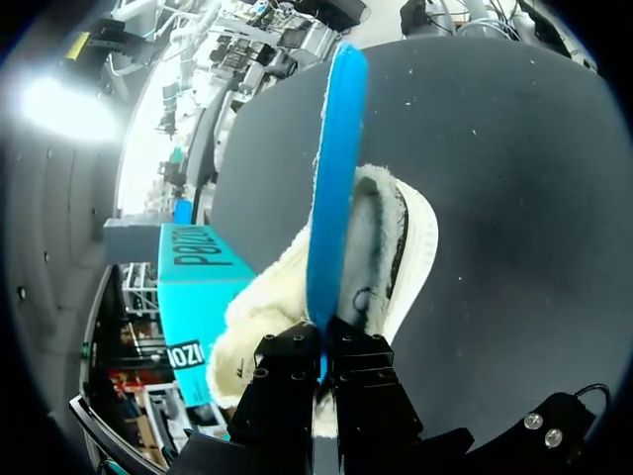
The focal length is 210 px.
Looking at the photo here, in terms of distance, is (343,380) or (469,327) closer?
(343,380)

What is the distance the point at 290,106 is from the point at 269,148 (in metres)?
0.080

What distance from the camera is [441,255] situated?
127 mm

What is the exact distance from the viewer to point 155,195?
347.0 cm

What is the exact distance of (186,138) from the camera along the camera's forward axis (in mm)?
3389

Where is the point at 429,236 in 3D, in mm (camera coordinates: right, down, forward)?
(70, -5, 126)

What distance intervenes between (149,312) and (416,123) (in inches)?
165.47

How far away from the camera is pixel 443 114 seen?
12.0 cm

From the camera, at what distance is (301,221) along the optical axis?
0.240 m

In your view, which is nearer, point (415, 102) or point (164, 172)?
point (415, 102)

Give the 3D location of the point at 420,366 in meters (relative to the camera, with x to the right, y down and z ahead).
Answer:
(0.076, 0.095, 0.129)

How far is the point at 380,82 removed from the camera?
0.527 feet

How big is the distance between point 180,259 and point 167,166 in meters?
4.749

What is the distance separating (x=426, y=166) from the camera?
135mm

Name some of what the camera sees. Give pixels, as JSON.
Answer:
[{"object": "insole", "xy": [331, 198]}]

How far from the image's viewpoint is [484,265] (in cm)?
10.4

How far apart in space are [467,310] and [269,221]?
26.4cm
